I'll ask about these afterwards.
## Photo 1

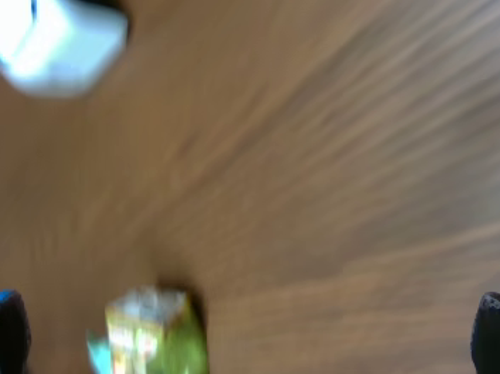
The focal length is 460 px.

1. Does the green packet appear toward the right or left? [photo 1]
left
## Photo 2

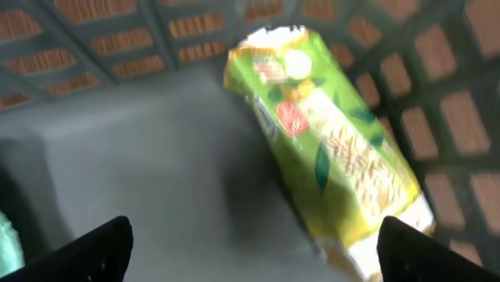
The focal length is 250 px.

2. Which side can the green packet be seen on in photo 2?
right
